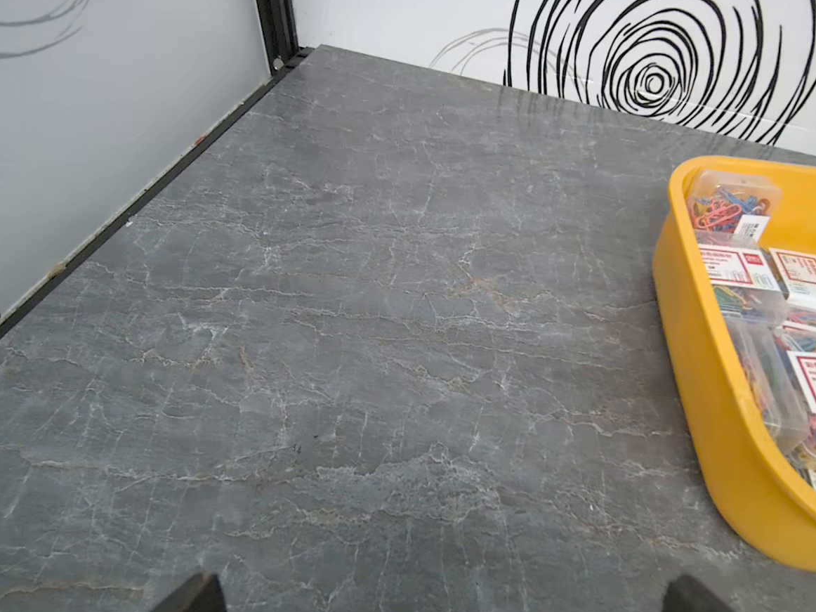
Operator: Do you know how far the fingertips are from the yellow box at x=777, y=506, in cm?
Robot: Something like 17.4 centimeters.
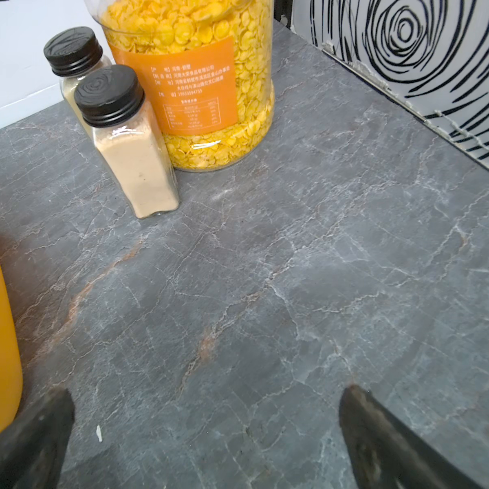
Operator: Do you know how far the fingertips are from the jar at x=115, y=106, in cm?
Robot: Something like 15.6 centimeters.
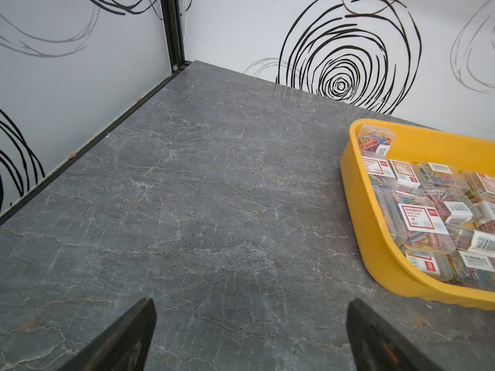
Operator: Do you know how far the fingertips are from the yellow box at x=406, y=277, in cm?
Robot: Something like 18.2 centimeters.
